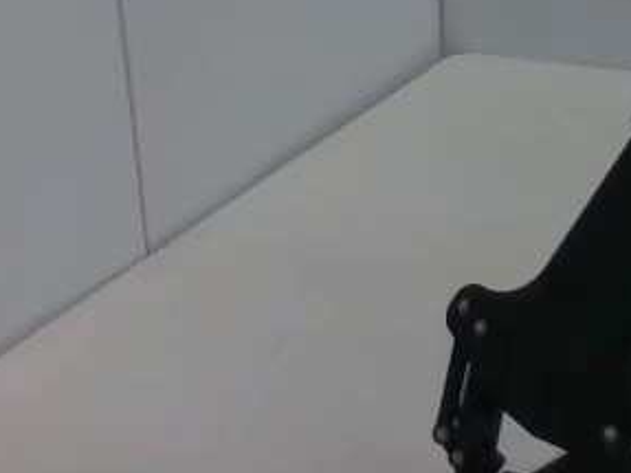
How far is it from the spot at pixel (141, 150) over to the spot at pixel (262, 216) (centimetres)? My estimate is 9.3 centimetres.
How far is it from the spot at pixel (537, 190) over to the spot at pixel (313, 45) (centimetres)? My estimate is 17.6 centimetres.
How far is it from the spot at pixel (548, 78) over to the spot at pixel (62, 73) (centimetres)? My estimate is 44.6 centimetres.
